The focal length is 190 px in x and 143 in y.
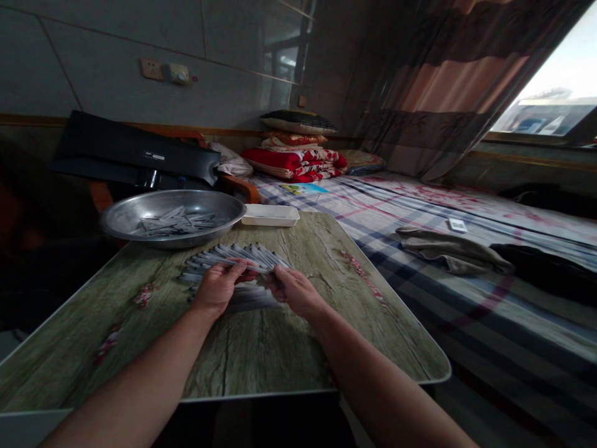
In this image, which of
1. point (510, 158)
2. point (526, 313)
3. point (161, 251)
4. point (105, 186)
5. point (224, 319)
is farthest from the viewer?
point (510, 158)

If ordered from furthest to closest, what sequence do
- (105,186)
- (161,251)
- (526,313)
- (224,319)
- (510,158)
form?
(510,158) → (105,186) → (526,313) → (161,251) → (224,319)

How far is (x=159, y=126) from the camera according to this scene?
0.956 m

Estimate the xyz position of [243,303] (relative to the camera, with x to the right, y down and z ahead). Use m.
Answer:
(-0.111, 0.208, 0.375)

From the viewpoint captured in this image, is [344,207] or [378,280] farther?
[344,207]

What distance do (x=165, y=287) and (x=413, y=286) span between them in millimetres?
681

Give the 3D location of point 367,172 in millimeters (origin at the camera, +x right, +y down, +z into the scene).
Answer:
(632, -652, 1906)

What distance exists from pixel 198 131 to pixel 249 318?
135.9cm

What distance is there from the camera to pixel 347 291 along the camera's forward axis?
466mm

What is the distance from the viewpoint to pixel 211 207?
65.1cm

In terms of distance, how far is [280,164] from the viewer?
116.0cm

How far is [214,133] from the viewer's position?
1198mm

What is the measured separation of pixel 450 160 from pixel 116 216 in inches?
92.58

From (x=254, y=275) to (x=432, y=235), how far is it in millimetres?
699

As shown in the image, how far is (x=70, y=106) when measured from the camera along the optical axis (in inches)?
27.01

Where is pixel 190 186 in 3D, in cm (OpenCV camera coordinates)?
(-56.7, -25.9, 94.2)

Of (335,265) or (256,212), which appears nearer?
(335,265)

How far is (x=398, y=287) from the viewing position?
66.0 cm

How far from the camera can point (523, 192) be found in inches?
67.68

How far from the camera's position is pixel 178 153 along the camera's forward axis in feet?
3.032

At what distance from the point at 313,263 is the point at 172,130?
1.240m

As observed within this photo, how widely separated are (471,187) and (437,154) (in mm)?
482

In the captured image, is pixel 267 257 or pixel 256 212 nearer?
pixel 267 257
